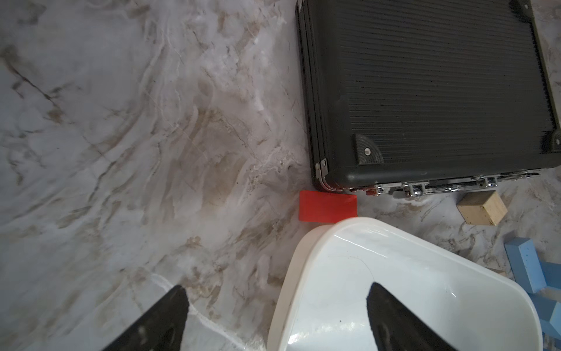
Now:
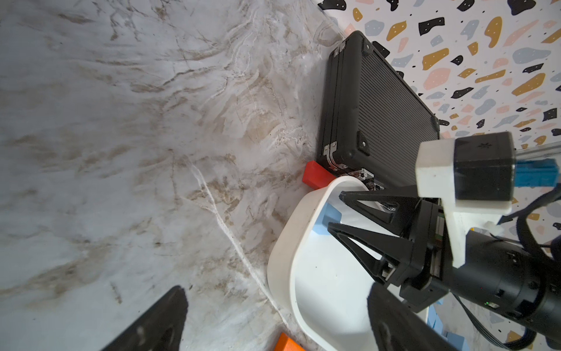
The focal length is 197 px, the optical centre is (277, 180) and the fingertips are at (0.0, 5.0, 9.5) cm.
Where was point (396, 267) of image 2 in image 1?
out of view
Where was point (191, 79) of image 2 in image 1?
[117, 175]
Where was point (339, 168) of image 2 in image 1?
[343, 190]
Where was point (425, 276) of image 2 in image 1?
out of view
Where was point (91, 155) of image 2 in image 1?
[48, 317]
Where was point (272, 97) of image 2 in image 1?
[226, 131]
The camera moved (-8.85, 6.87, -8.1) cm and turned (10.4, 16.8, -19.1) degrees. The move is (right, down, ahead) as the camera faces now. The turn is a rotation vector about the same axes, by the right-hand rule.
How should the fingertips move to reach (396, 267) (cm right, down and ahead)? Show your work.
Same point in image 1: out of view, so can't triangulate
Depth ≈ 16.9 cm
Right of the camera ≈ 10.2 cm
Down from the camera ≈ 7.0 cm
Offset = (right, down, depth) − fingertips = (10.2, 7.0, 16.9) − (0.0, 5.0, 9.5) = (10.2, 2.0, 7.4) cm
Between the fingers? no
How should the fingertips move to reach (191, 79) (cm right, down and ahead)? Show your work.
Same point in image 1: (117, 175)
Lens distortion: small
Corrected for the turn = (117, 175) rotated by (-10.4, -16.8, 19.1) degrees = (2, 133)
Parallax in x = 2 − 191 = -189 px
Pixels from centre = 2 − 277 = -275 px
Depth = (focal length × move right − pixels from centre × move ahead) ÷ parallax = (197 × (-8.85) − (-275) × (-8.1)) ÷ (-189) = (-1743.45 − 2227.5) ÷ (-189) = -3970.95 ÷ (-189) = 21.0 cm
Right of the camera ≈ -9.2 cm
Down from the camera ≈ -10.1 cm
Offset = (right, down, depth) − fingertips = (-9.2, -10.1, 21.0) − (0.0, 5.0, 9.5) = (-9.2, -15.1, 11.5) cm
Between the fingers? no
